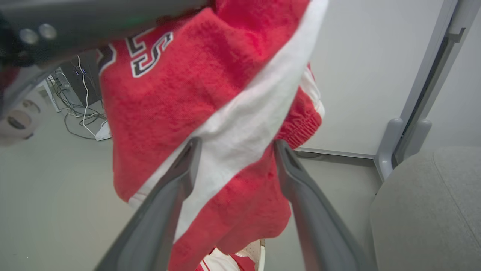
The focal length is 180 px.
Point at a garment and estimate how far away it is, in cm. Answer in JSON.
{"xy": [206, 78], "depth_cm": 8.4}
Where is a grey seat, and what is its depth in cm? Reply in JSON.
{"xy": [426, 204], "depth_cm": 27.3}
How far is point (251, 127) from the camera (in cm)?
9.2
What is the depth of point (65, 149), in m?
1.076
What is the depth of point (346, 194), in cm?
64.7
